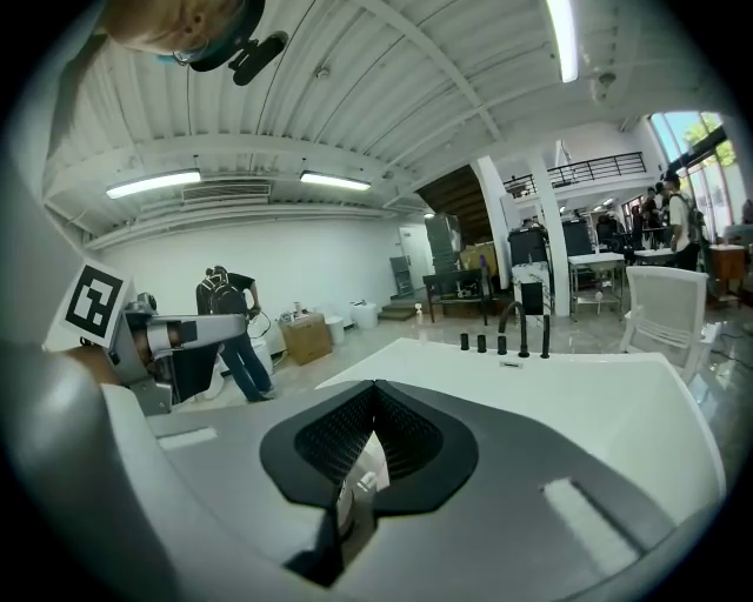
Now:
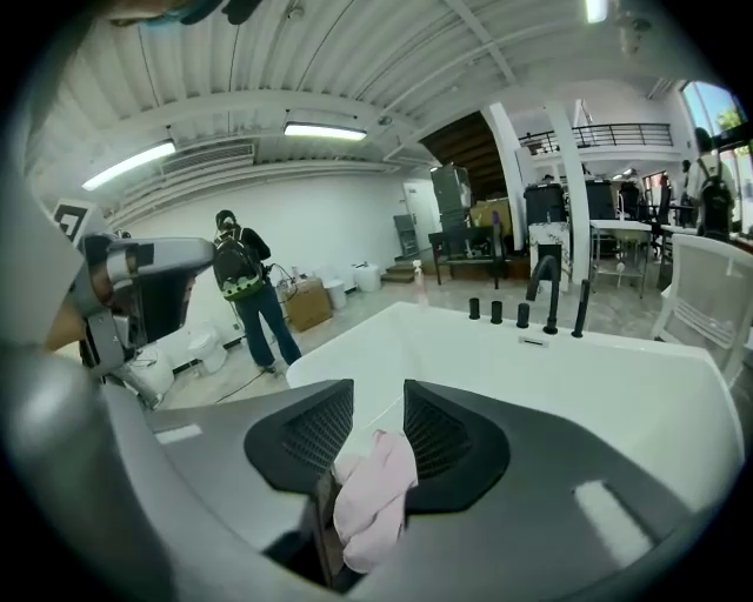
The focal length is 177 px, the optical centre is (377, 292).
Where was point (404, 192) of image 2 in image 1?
[399, 236]
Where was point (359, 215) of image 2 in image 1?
[359, 257]
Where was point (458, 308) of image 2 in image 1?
[451, 342]
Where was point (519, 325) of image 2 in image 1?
[499, 352]
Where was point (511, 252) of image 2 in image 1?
[497, 291]
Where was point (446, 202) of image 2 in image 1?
[438, 247]
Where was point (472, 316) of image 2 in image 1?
[463, 348]
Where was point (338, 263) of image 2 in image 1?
[337, 301]
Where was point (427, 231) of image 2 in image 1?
[421, 272]
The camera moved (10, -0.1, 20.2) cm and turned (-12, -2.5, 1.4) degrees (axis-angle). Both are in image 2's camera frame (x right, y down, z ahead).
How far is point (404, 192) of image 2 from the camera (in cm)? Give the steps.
Same point in image 1: (399, 236)
Lens distortion: too large to triangulate
Depth by eye ≈ 431.9 cm
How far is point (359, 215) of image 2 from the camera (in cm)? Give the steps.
Same point in image 1: (359, 257)
Lens distortion: small
With the camera's turn undone = (359, 257) rotated by (12, 2.5, -1.4) degrees = (364, 217)
Shift in x = 364 - 359 = 5 px, too small to triangulate
Depth by eye ≈ 361.4 cm
